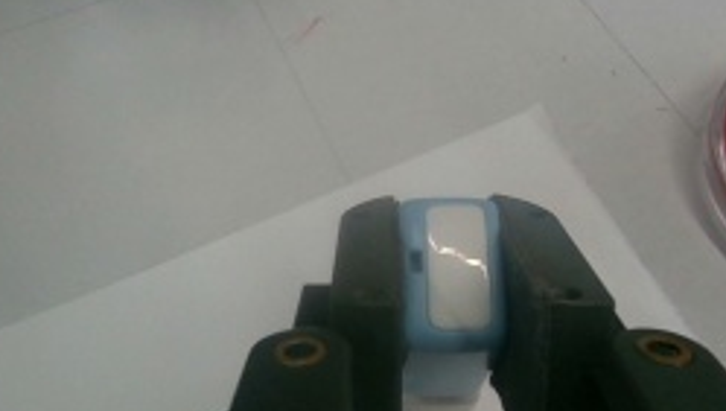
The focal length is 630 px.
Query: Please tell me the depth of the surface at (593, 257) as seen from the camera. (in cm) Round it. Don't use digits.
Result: Fifteen centimetres
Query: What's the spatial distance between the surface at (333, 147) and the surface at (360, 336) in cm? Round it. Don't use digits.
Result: Eleven centimetres
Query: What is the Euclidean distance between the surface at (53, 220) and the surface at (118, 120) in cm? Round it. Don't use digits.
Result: Three centimetres
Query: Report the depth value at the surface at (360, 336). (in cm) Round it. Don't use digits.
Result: Seven centimetres
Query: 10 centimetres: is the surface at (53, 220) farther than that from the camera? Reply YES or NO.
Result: YES
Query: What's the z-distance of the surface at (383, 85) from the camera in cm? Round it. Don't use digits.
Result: Eighteen centimetres
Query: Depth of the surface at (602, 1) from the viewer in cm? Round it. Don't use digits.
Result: Nineteen centimetres
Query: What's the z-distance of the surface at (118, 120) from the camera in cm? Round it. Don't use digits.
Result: Eighteen centimetres
